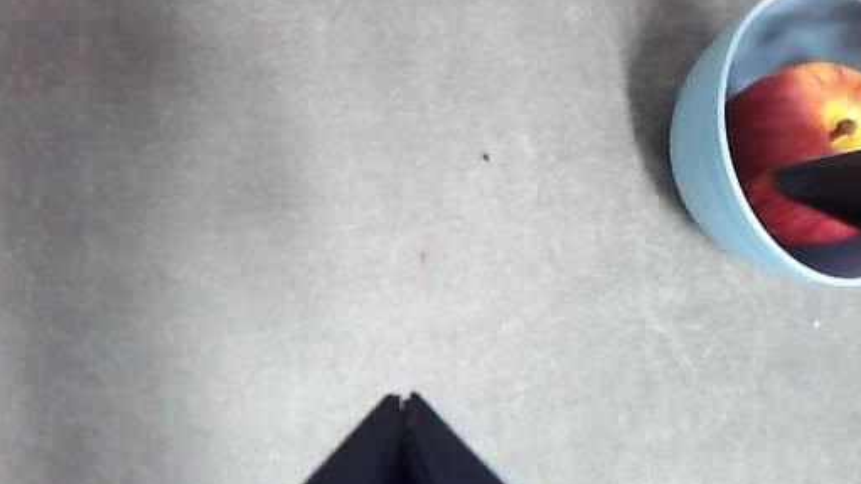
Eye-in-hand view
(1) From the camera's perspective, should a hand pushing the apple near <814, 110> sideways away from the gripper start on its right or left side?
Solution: left
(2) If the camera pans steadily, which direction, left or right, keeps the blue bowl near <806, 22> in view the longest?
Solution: right
